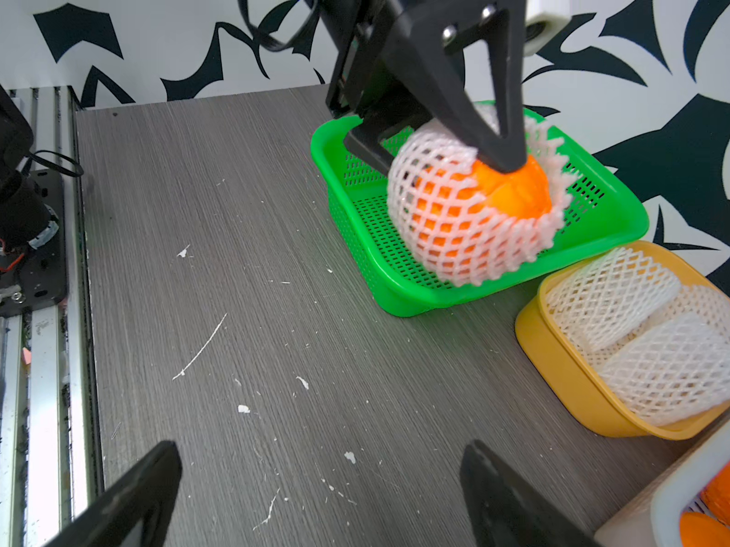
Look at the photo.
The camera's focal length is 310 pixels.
Input: Q: in the gripper's frame, how should the end effector translate to align with the white basket at (677,492) (mm)?
Output: Right: 219 mm, down: 110 mm.
Input: What lateral offset separates the yellow tub at (573,380) from the gripper's fingertips (mm)?
Output: Right: 239 mm.
Input: From this vantage point, how far off is the white basket at (677,492) (mm)?
Output: 193 mm.
Input: How far must the jaws travel forward to reach the level of the yellow tub at (573,380) (mm)?
Output: 166 mm.
